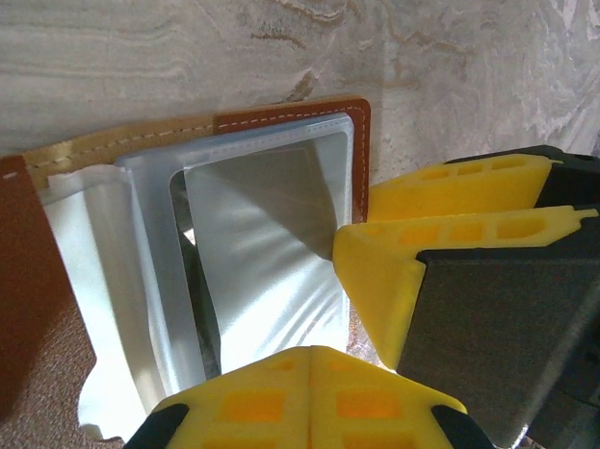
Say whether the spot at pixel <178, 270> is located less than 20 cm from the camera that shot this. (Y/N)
Y

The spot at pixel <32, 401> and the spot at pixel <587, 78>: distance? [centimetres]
Roughly 42.4 cm.

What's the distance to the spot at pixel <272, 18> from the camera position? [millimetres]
I'd say 95 mm.

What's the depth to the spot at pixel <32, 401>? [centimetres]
The camera is 7.5 cm from the spot at pixel <32, 401>.

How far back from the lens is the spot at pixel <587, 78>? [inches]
Maybe 12.7 in.

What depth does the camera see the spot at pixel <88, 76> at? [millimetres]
The depth is 72 mm.

